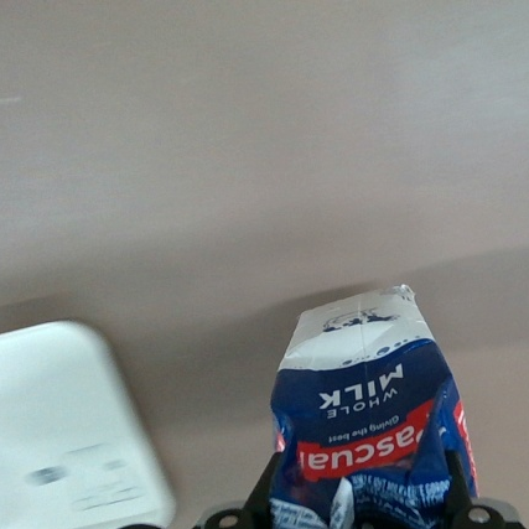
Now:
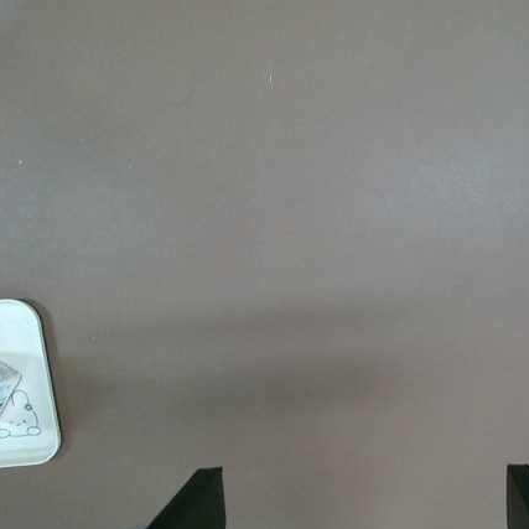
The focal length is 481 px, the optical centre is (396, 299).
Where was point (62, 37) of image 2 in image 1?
out of view
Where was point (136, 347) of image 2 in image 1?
[246, 364]
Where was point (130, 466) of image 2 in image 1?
hidden
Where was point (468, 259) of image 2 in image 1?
out of view
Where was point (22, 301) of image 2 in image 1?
[64, 324]
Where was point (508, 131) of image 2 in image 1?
out of view
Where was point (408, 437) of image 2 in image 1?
out of view
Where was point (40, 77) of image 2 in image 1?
out of view
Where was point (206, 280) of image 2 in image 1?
[336, 248]
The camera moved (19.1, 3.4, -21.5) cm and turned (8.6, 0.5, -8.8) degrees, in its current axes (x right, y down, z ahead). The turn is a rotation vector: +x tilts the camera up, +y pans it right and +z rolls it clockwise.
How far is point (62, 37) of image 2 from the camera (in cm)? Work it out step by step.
In image 1: out of view, so can't triangulate
Depth by eye ≈ 56.4 cm
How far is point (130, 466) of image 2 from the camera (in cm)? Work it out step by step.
In image 1: hidden, so can't triangulate
Depth by eye ≈ 63.9 cm
